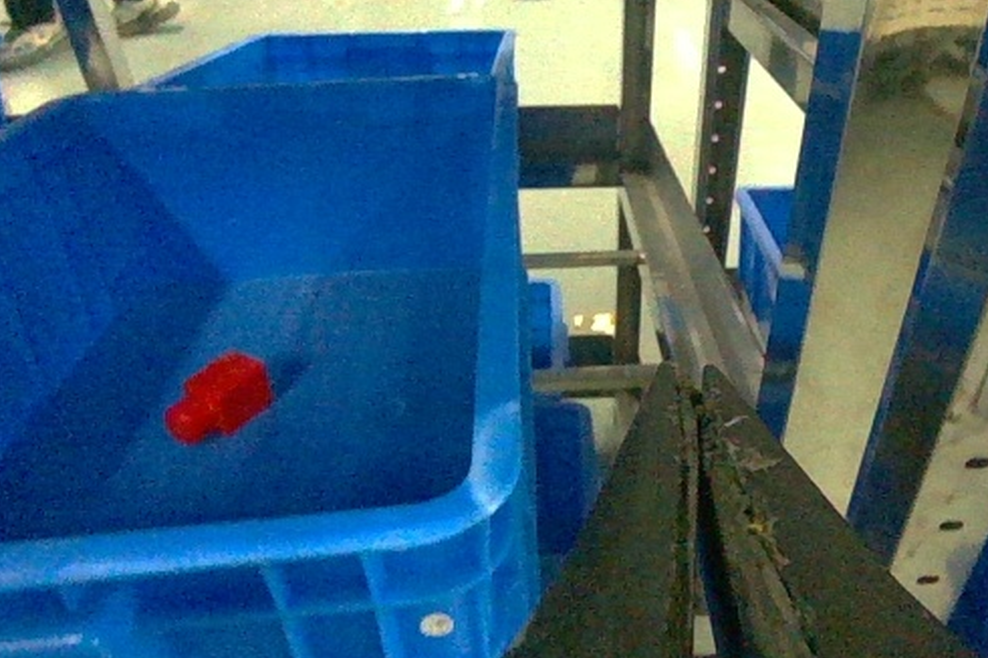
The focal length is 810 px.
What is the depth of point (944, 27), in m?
0.224
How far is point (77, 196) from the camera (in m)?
0.568
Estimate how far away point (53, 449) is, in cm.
49.8
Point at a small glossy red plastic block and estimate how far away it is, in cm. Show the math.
Pixel: (226, 392)
Edge pixels: (198, 372), (239, 427)
Size in the image = √((239 - 198)² + (427 - 372)²) = 69 px
Actual size ≈ 4.3 cm
Depth = focal length · actual size / size in the image = 810 · 4.3 / 69 = 50.5 cm
